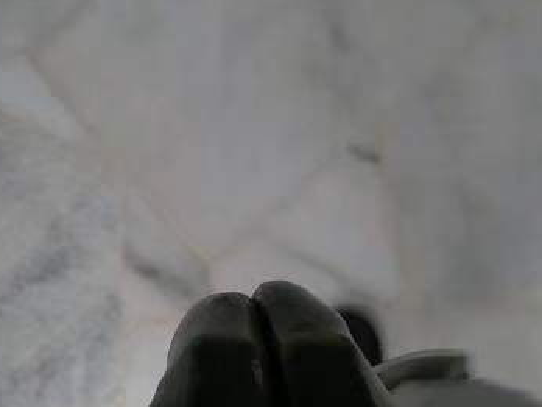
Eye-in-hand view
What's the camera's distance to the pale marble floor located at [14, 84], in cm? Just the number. 70.5
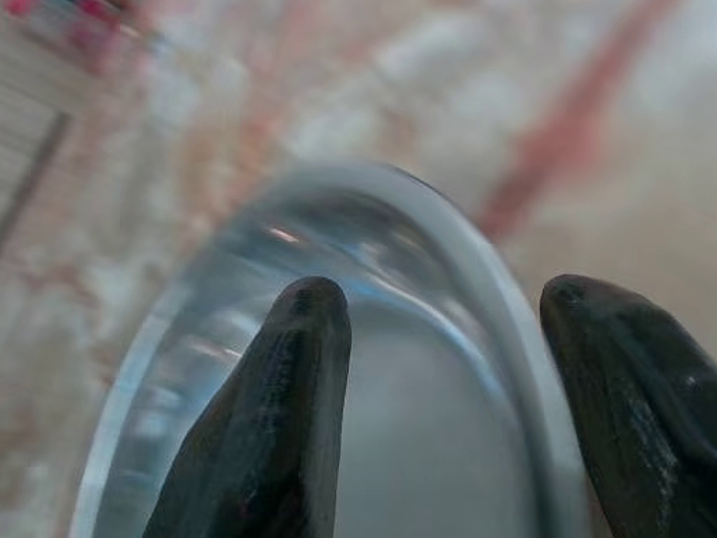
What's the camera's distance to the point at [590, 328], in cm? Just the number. 7.8
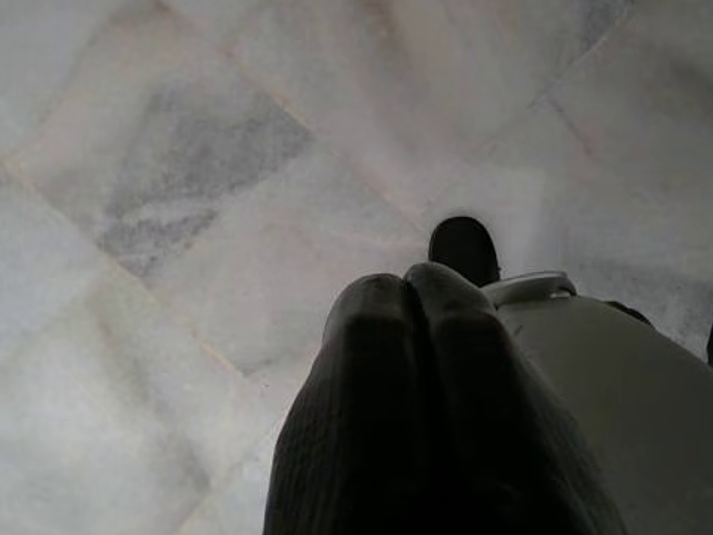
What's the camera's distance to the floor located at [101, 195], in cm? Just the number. 66.5
